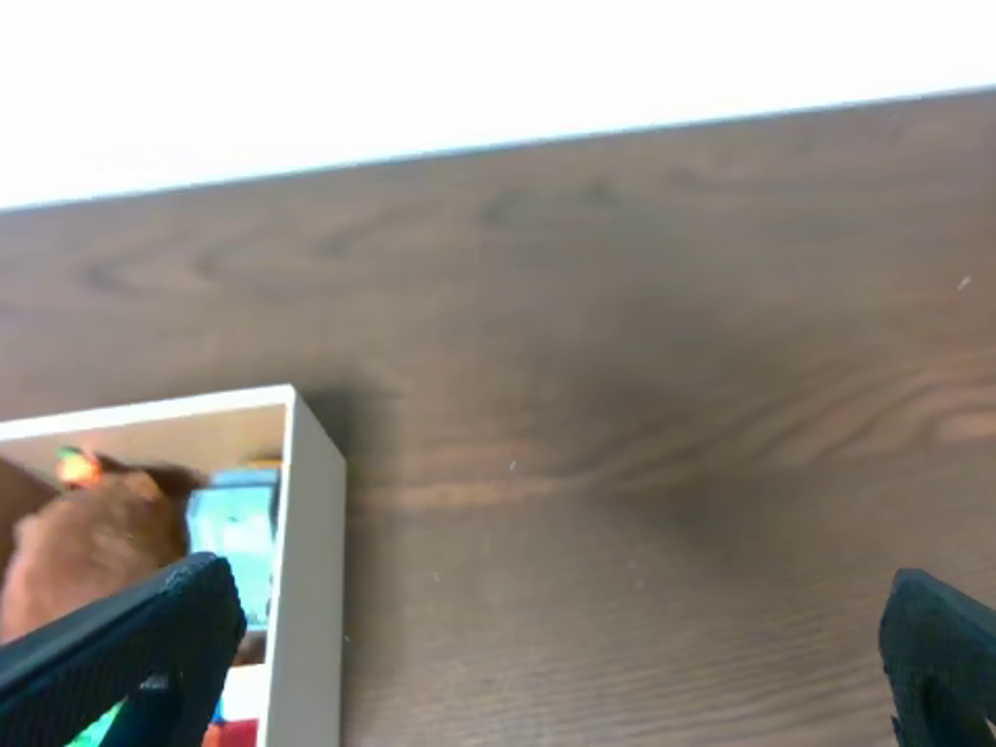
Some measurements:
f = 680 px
Question: Tell me the sideways distance I'd have to cover to line up with the box at (204, 432). I need it in m. A rough figure will do.
Answer: 0.20m to the left

Question: Robot, is the brown furry toy at (102, 538) under 0.78m from your finger tips? (yes/no)
Answer: yes

Question: How far is the box at (204, 432) beyond where the jaws currently end, along the gripper axis in m? A rough figure will do.
Answer: 0.26m

